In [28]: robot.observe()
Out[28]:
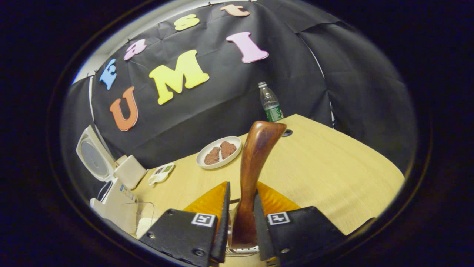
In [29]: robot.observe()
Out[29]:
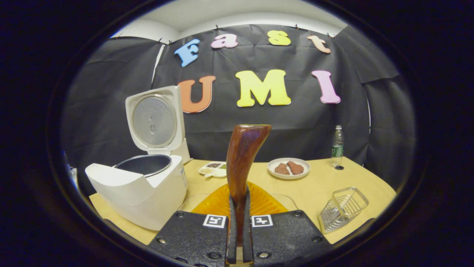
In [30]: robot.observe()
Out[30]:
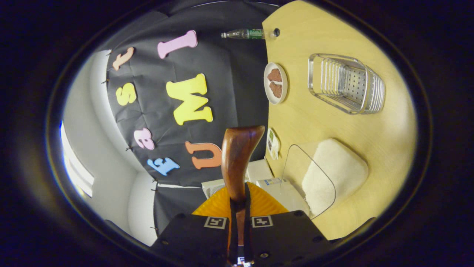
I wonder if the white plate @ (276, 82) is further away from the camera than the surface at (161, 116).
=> Nope.
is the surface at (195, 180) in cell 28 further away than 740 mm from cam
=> Nope.
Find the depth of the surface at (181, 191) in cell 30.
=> 1004 mm.
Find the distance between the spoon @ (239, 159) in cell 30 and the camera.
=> 81 mm.
